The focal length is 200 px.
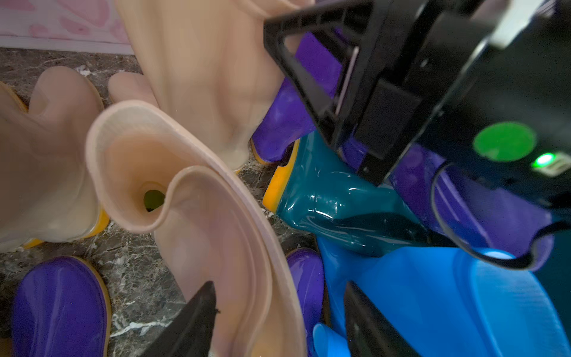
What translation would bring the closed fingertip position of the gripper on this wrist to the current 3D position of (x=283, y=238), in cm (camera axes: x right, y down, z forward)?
(0.9, 5.2, 26.4)

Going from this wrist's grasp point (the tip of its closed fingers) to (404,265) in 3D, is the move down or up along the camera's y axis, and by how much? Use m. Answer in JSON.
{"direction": "down", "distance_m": 0.039}

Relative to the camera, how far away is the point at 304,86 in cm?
11.5

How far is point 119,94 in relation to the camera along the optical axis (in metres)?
0.302

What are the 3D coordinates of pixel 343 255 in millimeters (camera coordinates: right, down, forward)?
(100, 113, 310)

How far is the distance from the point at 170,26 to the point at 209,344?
0.182m

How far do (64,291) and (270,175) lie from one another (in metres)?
0.308

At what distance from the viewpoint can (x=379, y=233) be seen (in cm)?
31.0

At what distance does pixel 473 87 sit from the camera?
0.237 ft

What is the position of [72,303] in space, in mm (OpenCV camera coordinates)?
(-245, 139, 236)

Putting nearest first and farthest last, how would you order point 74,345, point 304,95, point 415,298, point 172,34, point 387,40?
point 387,40, point 304,95, point 172,34, point 415,298, point 74,345

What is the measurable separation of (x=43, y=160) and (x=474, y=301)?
1.306 feet

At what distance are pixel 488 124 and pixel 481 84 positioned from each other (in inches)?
0.54

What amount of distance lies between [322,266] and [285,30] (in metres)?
0.309

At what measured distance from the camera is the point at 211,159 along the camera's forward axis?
90mm

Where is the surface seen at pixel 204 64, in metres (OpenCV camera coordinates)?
(-0.062, -0.089, 0.167)

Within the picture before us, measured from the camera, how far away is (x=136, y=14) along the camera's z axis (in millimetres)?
132

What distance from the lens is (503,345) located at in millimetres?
127

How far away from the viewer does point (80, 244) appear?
0.930 ft

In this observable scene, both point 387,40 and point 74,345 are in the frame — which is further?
point 74,345

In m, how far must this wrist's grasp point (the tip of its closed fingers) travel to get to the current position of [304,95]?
0.099

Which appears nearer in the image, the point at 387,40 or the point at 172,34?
the point at 387,40

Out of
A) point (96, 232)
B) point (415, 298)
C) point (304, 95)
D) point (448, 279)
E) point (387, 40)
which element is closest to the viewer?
point (387, 40)

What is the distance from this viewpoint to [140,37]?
0.144 metres

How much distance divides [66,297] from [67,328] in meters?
0.032

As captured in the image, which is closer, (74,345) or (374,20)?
(374,20)

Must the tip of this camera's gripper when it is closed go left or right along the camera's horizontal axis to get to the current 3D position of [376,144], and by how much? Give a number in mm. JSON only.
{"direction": "right", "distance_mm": 40}
